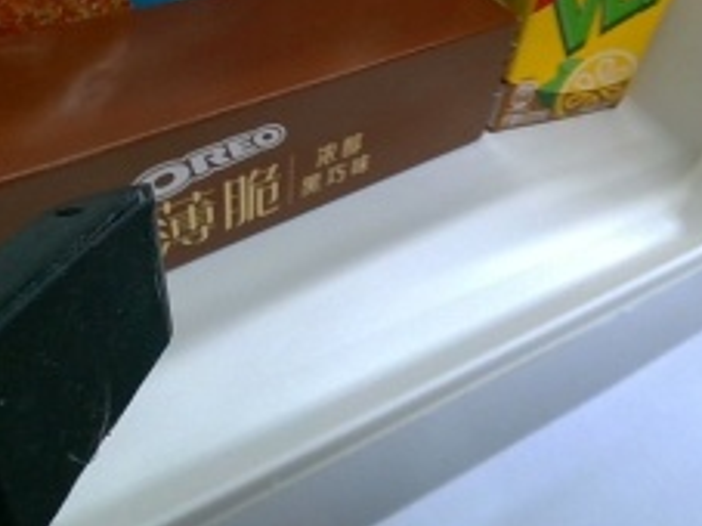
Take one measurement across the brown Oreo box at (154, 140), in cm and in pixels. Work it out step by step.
True size ≈ 6.8 cm
Endpoints: (127, 13), (181, 261)
Size in pixels = √((181 − 127)² + (261 − 13)²) = 254 px
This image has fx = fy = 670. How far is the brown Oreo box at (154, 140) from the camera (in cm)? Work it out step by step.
Distance = focal length × true size / size in pixels = 670 × 6.8 / 254 = 17.9 cm
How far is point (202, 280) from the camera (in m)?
0.188
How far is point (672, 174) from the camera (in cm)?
25.9
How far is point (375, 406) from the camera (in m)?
0.153
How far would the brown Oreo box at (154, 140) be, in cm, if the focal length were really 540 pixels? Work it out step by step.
Distance = focal length × true size / size in pixels = 540 × 6.8 / 254 = 14.5 cm
